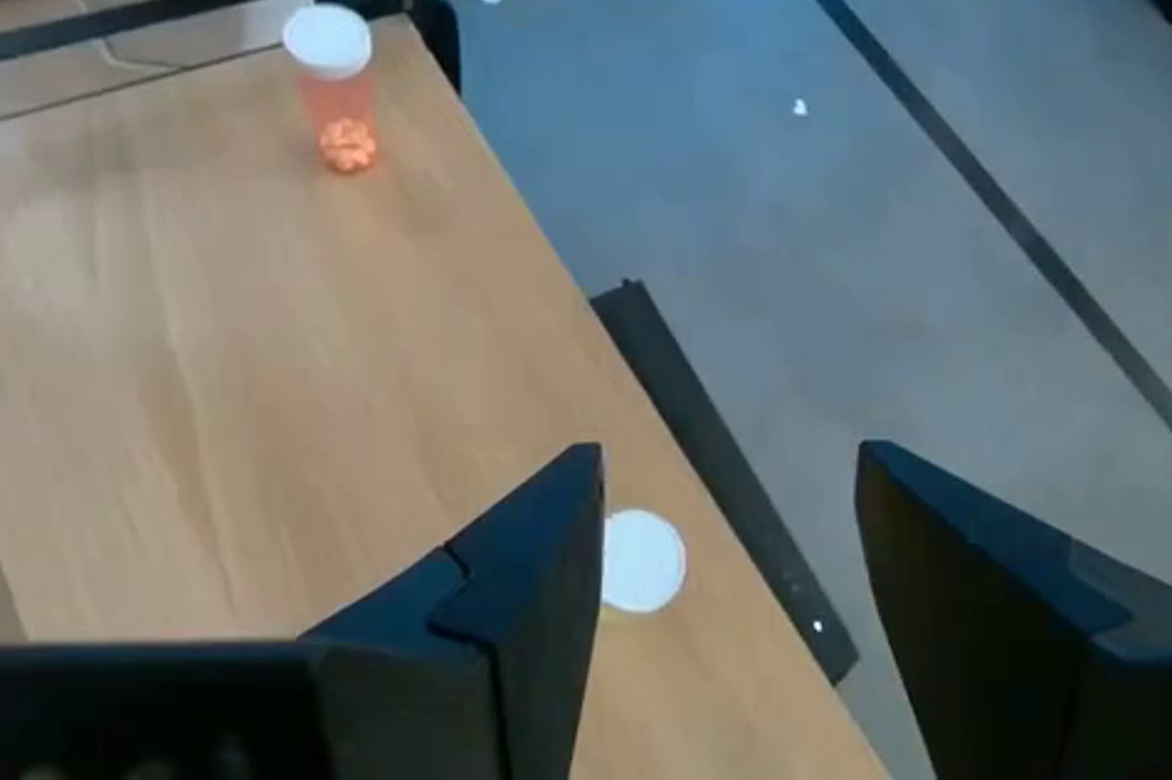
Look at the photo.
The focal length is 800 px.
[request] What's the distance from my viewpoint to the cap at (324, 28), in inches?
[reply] roughly 10.2 inches
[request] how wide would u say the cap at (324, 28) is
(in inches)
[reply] roughly 1.1 inches
